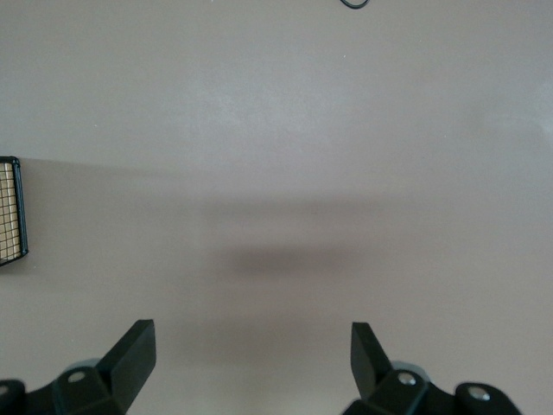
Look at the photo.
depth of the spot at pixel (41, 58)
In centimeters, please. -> That's 48.5 centimeters.
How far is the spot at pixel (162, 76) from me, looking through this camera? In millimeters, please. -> Depth: 492 millimeters.
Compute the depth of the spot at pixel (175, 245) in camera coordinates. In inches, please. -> Maybe 21.2 inches.
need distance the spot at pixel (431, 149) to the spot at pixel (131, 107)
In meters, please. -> Roughly 0.462 meters in a straight line.
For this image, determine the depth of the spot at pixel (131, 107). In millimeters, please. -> Roughly 499 millimeters from the viewpoint.
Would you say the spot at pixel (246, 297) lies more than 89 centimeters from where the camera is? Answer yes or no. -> No.
